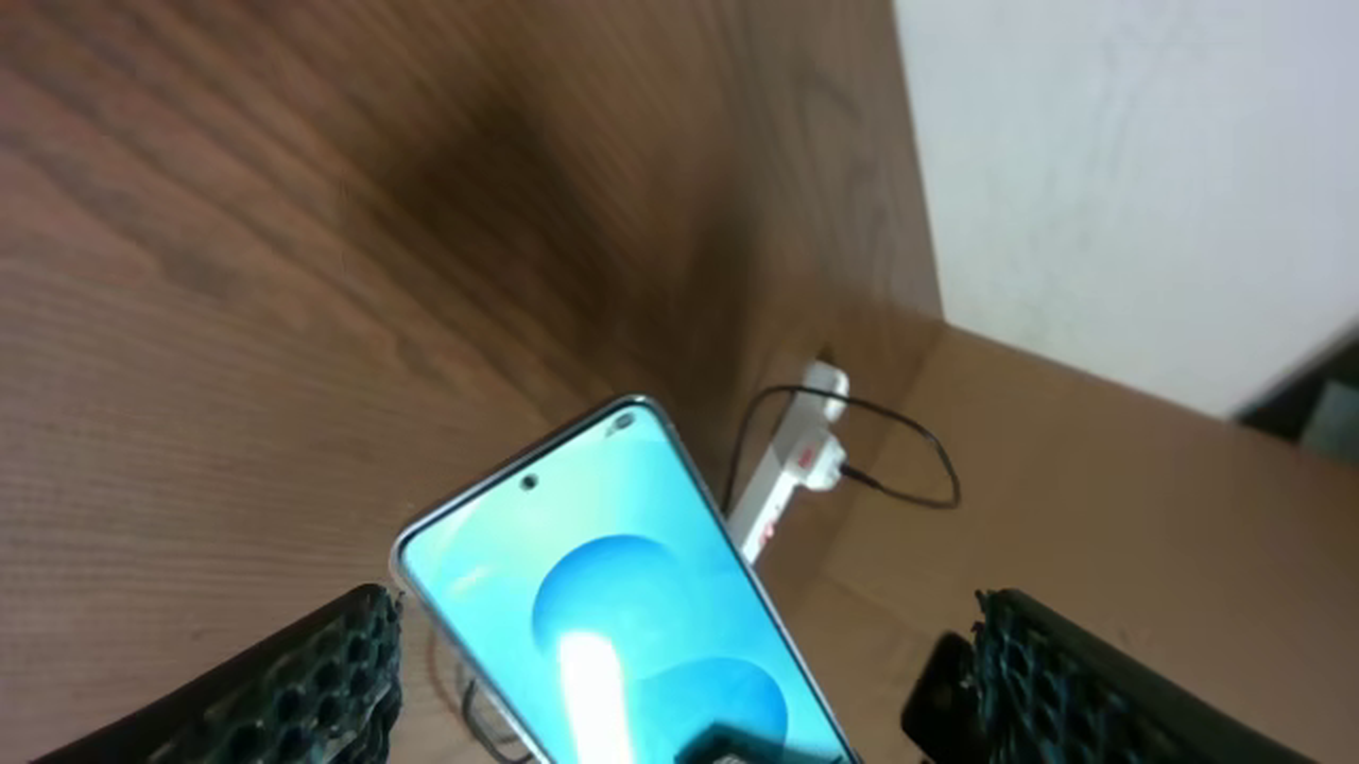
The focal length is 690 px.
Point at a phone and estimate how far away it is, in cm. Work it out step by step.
Pixel: (578, 574)
Opposite edges: (503, 708), (750, 571)
Size in pixels = √((750 - 503)² + (708 - 571)²) = 282 px
Actual size ≈ 6.9 cm
Distance from the camera = focal length · actual size / size in pixels = 690 · 6.9 / 282 = 16.9 cm
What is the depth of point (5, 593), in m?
0.183
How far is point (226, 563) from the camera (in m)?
0.232
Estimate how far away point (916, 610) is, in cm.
93.5
